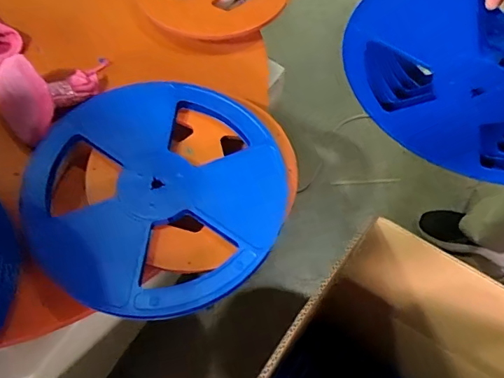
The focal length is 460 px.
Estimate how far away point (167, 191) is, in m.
0.574
